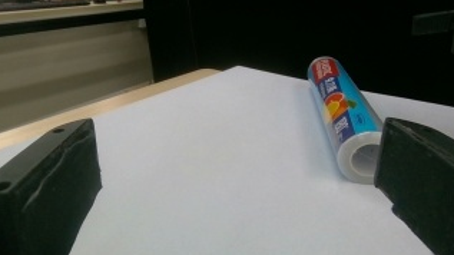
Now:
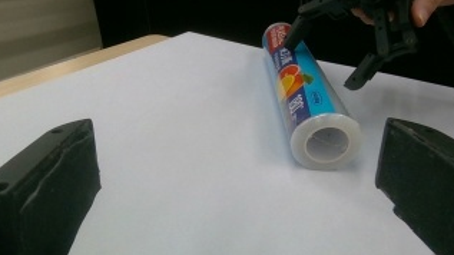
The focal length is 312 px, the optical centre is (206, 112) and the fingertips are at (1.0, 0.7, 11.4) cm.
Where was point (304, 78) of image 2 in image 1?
[348, 103]
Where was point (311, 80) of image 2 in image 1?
[355, 105]
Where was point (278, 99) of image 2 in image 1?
[324, 122]
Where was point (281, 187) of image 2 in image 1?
[326, 197]
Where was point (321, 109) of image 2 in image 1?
[364, 128]
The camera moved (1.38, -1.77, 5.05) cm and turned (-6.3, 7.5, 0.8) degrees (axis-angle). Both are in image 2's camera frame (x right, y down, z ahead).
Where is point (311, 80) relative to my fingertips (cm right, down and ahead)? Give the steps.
Match in image 1: (355, 105)
Lens distortion: small, but there's too little parallax to triangulate reliably
Estimated depth ≈ 30.5 cm
Right of the camera = (x - centre x) × depth / focal length = (311 - 206) × 30.5 / 312 = 10.3 cm
Down from the camera = (y - centre y) × depth / focal length = (80 - 112) × 30.5 / 312 = -3.1 cm
Offset = (right, down, depth) - fingertips = (10.3, -3.1, 30.5) - (1.0, 0.7, 11.4) = (9.3, -3.8, 19.1) cm
Between the fingers? no
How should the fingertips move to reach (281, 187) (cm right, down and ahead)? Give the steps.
Match in image 1: (326, 197)
Lens distortion: small
Without the rotation = (326, 197) rotated by (6.3, -7.5, -0.8) degrees = (280, 157)
Shift in y = 157 - 187 = -30 px
Pixels from centre = 157 - 112 = 45 px
Depth = (focal length × move down - pixels from centre × move ahead) / shift = (312 × (-1.77) - 45 × 5.05) / (-30) = (-552.24 - 227.25) / (-30) = -779.49 / (-30) = 26.0 cm
Right of the camera = (x - centre x) × depth / focal length = (281 - 206) × 26.0 / 312 = 6.2 cm
Down from the camera = (y - centre y) × depth / focal length = (187 - 112) × 26.0 / 312 = 6.2 cm
Offset = (right, down, depth) - fingertips = (6.2, 6.2, 26.0) - (1.0, 0.7, 11.4) = (5.2, 5.5, 14.6) cm
Between the fingers? no
